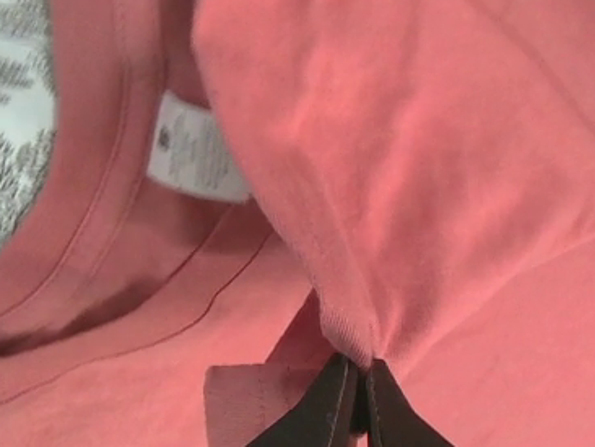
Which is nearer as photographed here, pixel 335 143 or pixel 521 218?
pixel 335 143

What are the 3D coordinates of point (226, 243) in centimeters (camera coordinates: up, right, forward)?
(-0.7, -2.3, 21.8)

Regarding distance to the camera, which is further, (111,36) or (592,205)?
(592,205)

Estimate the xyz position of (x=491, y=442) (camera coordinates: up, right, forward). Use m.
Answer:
(-0.124, 0.110, 0.343)

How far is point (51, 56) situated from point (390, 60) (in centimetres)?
9.7

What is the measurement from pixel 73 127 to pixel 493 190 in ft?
0.45

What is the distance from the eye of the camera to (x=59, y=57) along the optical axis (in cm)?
17.8

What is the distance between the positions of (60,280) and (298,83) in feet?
0.32

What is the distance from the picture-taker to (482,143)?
0.22 meters

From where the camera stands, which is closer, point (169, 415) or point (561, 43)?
point (561, 43)

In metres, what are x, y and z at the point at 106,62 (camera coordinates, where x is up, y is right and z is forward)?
(0.043, -0.051, 0.181)

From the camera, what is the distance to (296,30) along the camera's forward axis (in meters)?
0.19

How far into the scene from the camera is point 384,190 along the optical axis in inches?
8.19

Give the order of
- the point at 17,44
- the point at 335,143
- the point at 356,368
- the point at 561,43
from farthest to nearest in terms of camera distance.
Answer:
the point at 561,43 > the point at 335,143 > the point at 17,44 > the point at 356,368

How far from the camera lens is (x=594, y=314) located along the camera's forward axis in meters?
0.31

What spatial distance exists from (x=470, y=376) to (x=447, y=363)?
0.02m

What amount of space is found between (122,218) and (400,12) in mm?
106

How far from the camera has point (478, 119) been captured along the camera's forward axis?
0.719 ft

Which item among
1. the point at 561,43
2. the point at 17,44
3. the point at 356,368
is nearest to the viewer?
the point at 356,368

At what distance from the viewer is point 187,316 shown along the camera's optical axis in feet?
0.75

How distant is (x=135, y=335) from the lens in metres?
0.23

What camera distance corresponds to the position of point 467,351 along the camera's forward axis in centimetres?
29.4

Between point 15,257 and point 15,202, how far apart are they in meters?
0.02
